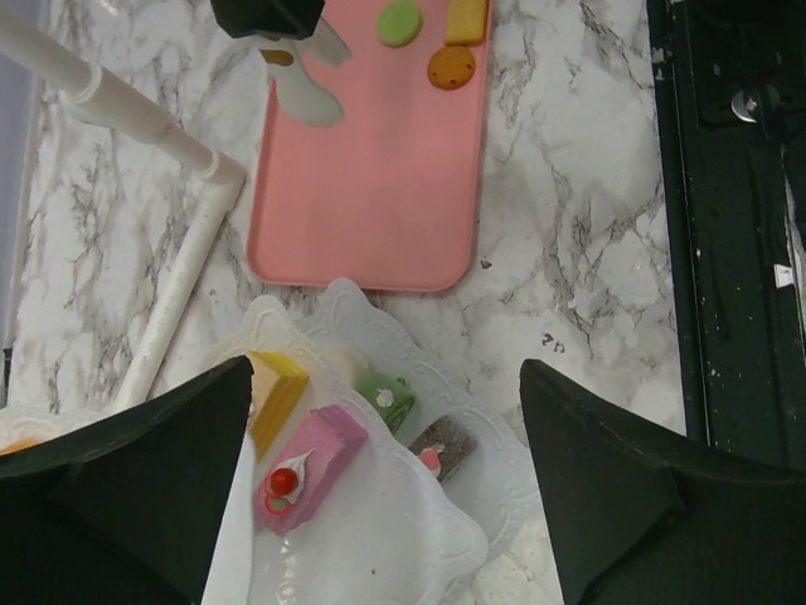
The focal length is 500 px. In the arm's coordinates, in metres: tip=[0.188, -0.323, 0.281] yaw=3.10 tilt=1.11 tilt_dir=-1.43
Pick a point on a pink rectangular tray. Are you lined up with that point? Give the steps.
Pink rectangular tray: at (365, 198)
Going straight down, the gripper lands at: (509, 395)
Error right in the image ~ -0.123 m
Error up in the image ~ 0.180 m
Image right, in the arm's axes = (cos(yaw), sin(yaw)) = (cos(3.10), sin(3.10)) = (-0.999, 0.042)
Image up, in the arm's axes = (-sin(yaw), cos(yaw)) = (-0.042, -0.999)
Move = error right * image right + error up * image up = -0.123 * (-0.999, 0.042) + 0.180 * (-0.042, -0.999) = (0.115, -0.185) m
New position = tip + move = (0.188, -0.323) + (0.115, -0.185) = (0.303, -0.508) m
Length of the move = sqrt(0.115**2 + (-0.185)**2) = 0.218 m
Lined up (within 0.02 m)? 0.218 >= 0.02, so no
